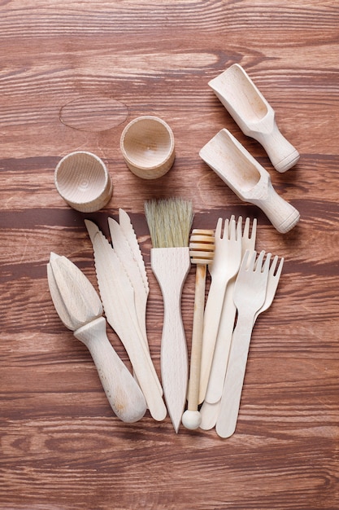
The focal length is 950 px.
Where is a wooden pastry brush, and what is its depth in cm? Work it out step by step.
Position in the image: (171, 286)
Opposite edges: (167, 200), (176, 431)
Apparent size = sqrt((176 - 167)**2 + (431 - 200)**2) = 231 px
Physical size ~ 17.1 cm
Distance = focal length * physical size / apparent size = 950 * 17.1 / 231 = 70.3 cm
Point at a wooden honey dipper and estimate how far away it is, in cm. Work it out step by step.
Position in the image: (202, 261)
Opposite edges: (192, 429), (203, 230)
Apparent size = sqrt((203 - 192)**2 + (429 - 230)**2) = 199 px
Physical size ~ 14.6 cm
Distance = focal length * physical size / apparent size = 950 * 14.6 / 199 = 69.7 cm
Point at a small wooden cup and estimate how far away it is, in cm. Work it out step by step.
Position in the image: (148, 147)
Opposite edges: (143, 116), (154, 178)
Apparent size = sqrt((154 - 143)**2 + (178 - 116)**2) = 63 px
Physical size ~ 4.7 cm
Distance = focal length * physical size / apparent size = 950 * 4.7 / 63 = 70.9 cm
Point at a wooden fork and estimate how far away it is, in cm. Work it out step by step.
Position in the image: (224, 339)
Opposite edges: (205, 428), (249, 218)
Apparent size = sqrt((249 - 205)**2 + (428 - 218)**2) = 215 px
Physical size ~ 15.8 cm
Distance = focal length * physical size / apparent size = 950 * 15.8 / 215 = 69.8 cm
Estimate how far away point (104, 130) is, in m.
0.73
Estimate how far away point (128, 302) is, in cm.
70.6
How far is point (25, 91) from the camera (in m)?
0.73
